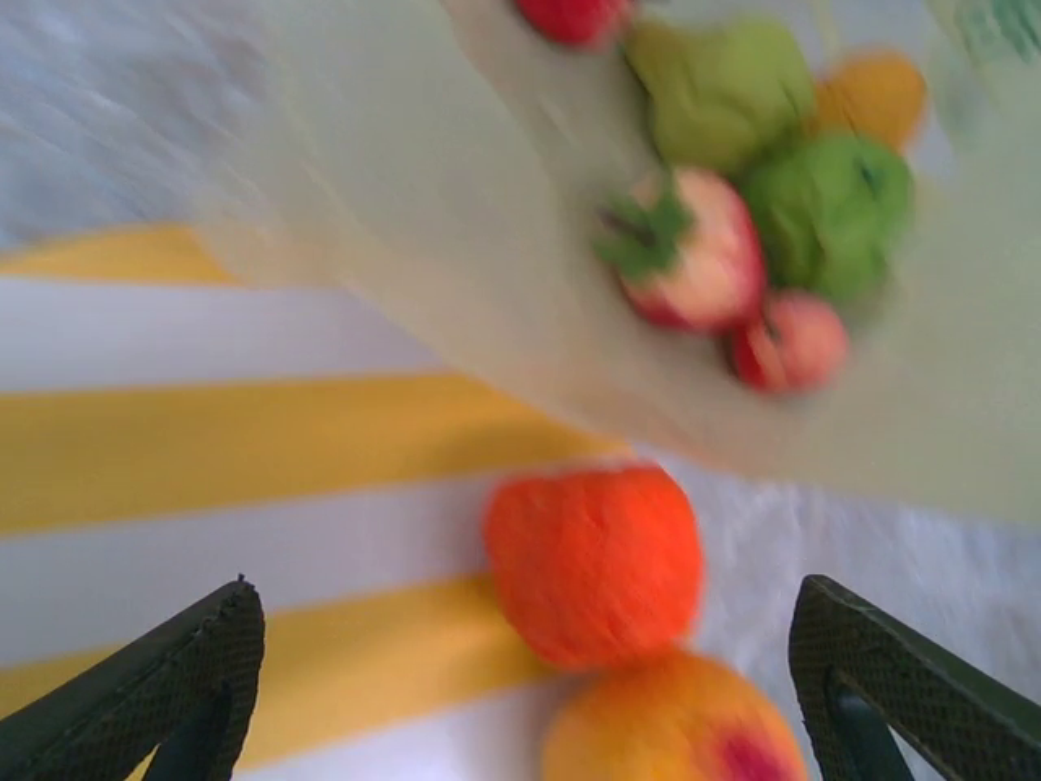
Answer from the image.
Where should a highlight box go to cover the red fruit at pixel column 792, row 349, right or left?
right
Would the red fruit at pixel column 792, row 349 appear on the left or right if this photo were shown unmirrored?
right
